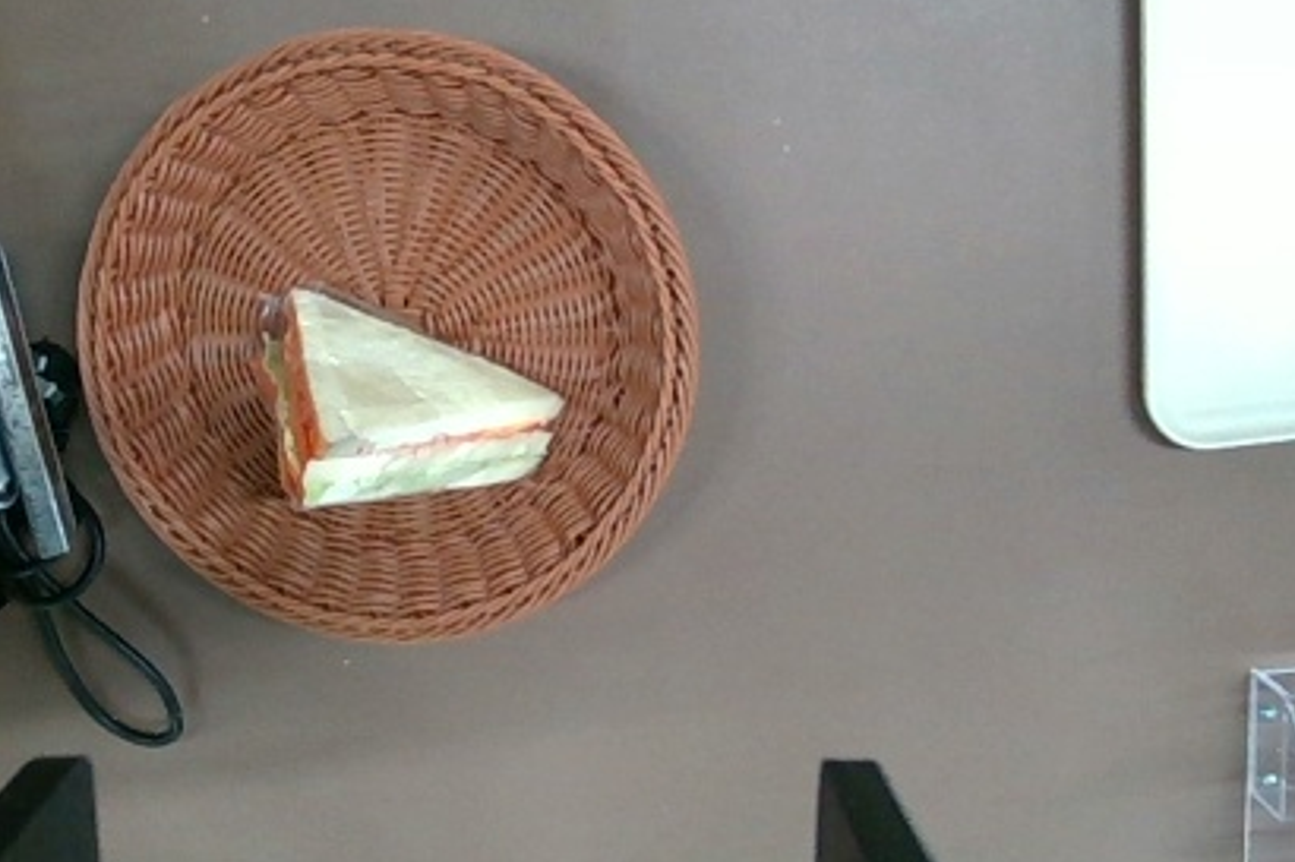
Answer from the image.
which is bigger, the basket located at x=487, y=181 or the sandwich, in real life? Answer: The basket.
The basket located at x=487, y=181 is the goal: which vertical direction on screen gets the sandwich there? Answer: Up.
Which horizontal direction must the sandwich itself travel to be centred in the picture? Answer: Right.
